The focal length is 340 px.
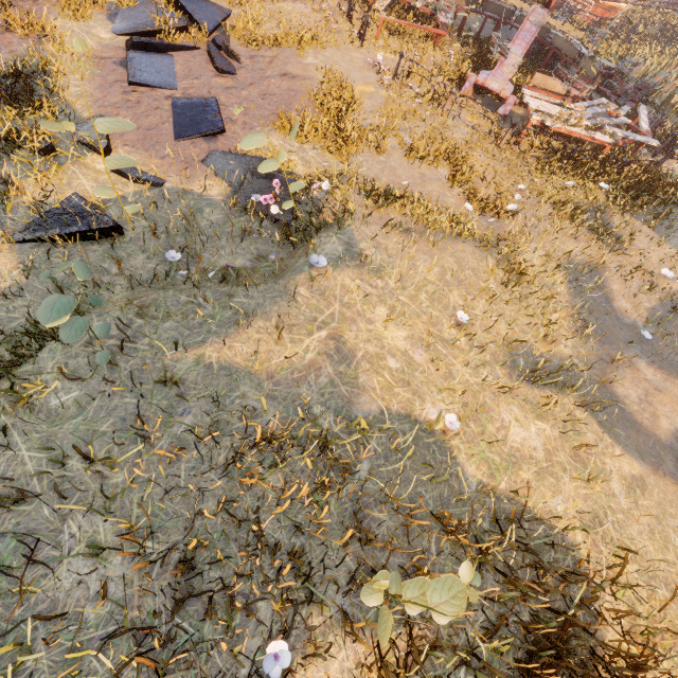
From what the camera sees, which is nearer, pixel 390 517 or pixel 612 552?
pixel 390 517

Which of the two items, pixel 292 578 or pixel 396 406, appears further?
pixel 396 406

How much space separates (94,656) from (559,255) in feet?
31.3

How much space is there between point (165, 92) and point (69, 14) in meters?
3.27

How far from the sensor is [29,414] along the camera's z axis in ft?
10.4

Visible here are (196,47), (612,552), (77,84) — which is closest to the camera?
(612,552)

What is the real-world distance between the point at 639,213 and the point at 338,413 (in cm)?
1119

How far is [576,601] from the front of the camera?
11.7 feet

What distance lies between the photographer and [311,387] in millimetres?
4059

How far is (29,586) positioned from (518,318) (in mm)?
6954

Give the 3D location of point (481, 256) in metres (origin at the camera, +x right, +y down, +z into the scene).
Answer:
(2.81, -1.62, 6.70)

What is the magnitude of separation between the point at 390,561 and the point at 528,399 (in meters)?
3.16

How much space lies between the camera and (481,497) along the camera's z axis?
3.99 meters

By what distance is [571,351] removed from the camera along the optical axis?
245 inches

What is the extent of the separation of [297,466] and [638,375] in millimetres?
6835

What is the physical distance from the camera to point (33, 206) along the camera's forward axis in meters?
5.50

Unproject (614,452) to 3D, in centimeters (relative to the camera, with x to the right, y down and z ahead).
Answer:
(413, 171, 508)

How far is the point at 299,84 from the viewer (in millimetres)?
9391

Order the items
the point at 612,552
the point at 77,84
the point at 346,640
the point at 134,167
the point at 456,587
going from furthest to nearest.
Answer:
the point at 77,84 → the point at 134,167 → the point at 612,552 → the point at 346,640 → the point at 456,587

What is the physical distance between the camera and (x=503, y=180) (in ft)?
30.6

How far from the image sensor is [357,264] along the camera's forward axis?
5395 millimetres

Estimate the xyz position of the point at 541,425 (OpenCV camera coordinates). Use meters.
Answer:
(2.92, 1.24, 4.89)

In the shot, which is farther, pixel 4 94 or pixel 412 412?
pixel 4 94
